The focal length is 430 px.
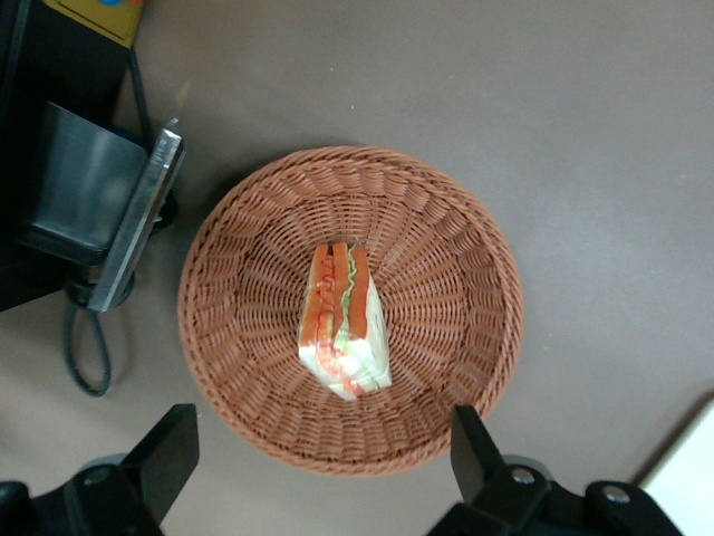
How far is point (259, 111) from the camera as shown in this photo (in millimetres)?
382

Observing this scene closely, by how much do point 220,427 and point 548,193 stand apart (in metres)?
0.40

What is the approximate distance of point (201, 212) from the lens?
404 mm

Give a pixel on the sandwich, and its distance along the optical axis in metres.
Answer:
(345, 322), 0.298 metres

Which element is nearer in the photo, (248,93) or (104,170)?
(104,170)

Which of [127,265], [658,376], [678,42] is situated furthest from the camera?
[658,376]

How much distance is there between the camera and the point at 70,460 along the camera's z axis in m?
0.47

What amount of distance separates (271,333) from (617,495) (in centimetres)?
34.7

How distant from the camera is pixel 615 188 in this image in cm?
38.8

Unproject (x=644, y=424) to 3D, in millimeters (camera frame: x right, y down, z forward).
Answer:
(290, 154, 438)

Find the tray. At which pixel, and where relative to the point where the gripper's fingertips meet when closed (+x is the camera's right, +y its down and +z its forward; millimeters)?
(686, 475), offset (350, 155, 282)

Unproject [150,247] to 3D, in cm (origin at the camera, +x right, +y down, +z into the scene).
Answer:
(-20.1, -2.5, 41.3)

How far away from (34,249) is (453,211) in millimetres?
335

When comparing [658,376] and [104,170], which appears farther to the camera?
[658,376]

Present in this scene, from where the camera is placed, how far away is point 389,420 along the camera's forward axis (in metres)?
0.42

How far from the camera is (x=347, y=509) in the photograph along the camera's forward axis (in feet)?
1.55

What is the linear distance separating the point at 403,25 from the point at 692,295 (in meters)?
0.36

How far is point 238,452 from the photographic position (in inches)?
18.11

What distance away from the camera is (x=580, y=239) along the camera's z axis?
39.9 centimetres
